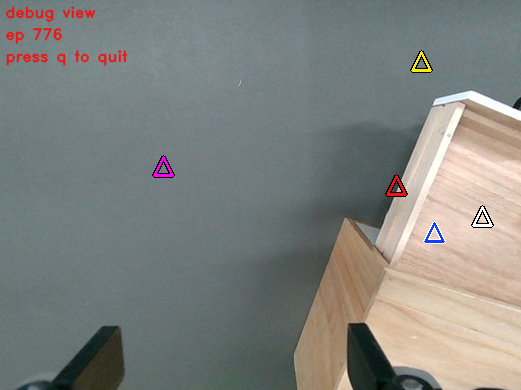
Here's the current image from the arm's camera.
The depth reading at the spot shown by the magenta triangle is 23.0 inches.
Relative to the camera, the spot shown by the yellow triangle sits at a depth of 21.6 inches.
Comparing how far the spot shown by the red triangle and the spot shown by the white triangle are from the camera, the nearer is the spot shown by the white triangle.
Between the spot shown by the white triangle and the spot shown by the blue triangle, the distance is 2.5 inches.
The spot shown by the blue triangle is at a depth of 18.9 inches.
